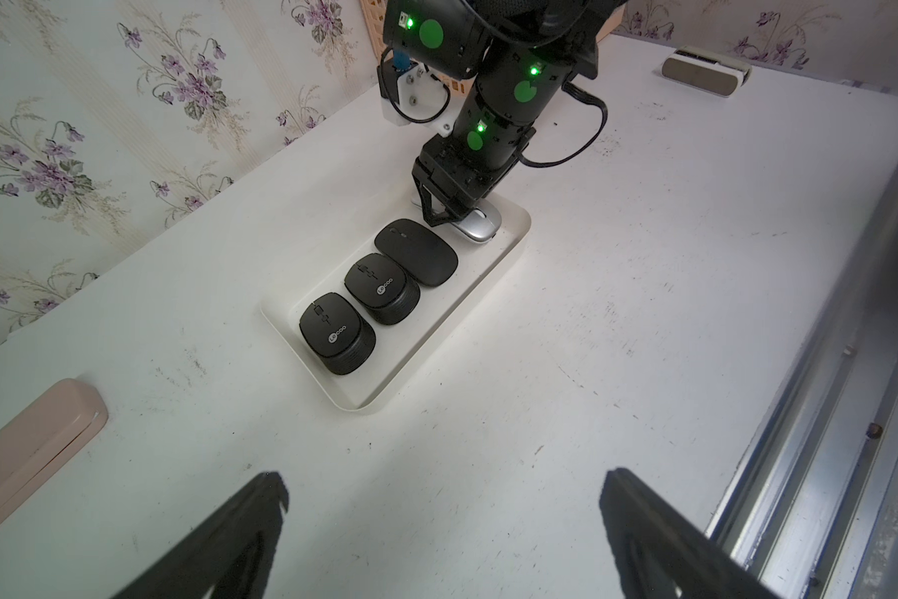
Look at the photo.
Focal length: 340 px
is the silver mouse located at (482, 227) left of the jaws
nope
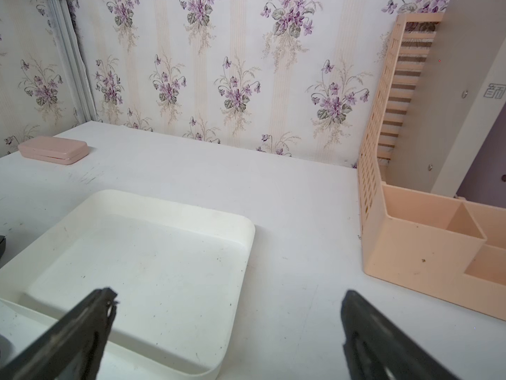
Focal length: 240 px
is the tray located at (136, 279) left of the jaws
yep
